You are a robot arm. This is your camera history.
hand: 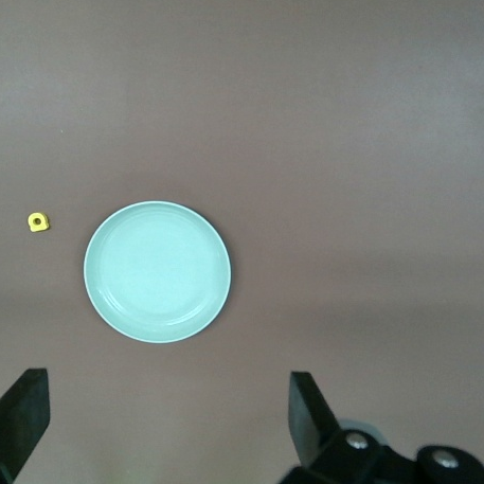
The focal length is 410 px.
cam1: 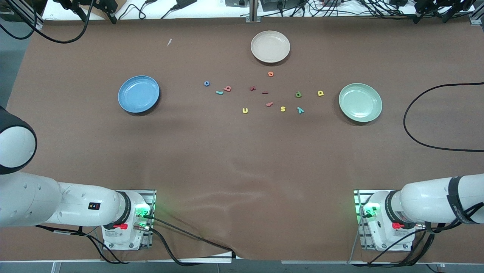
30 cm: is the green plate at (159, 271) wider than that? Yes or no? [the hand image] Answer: no
